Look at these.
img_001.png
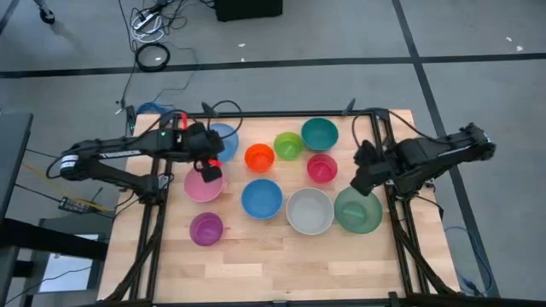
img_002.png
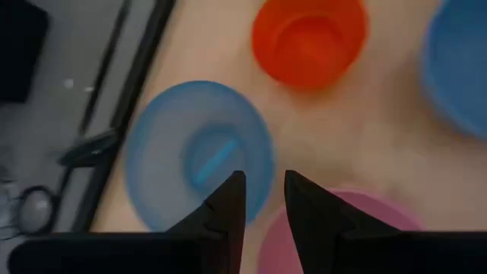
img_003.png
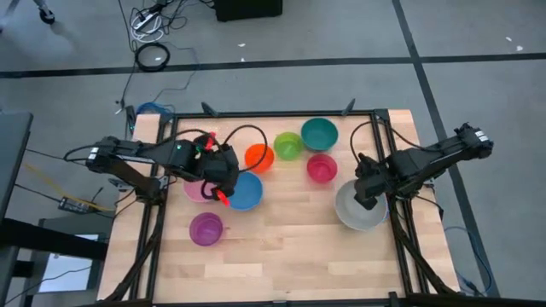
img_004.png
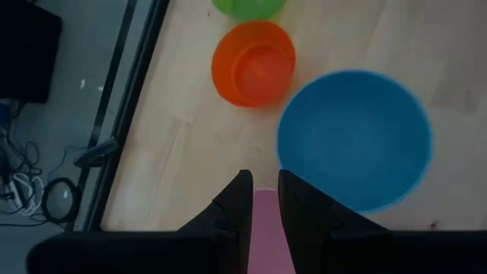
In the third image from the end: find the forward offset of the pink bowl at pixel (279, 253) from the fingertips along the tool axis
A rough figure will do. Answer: 8 cm
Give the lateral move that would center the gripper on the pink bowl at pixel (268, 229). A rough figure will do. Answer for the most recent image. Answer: right by 2 cm
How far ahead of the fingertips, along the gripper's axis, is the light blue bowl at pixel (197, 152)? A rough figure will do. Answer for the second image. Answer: 20 cm
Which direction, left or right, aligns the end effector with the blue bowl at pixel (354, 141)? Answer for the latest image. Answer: right
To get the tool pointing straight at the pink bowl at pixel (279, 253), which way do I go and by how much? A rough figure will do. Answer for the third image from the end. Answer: right by 2 cm and down by 12 cm
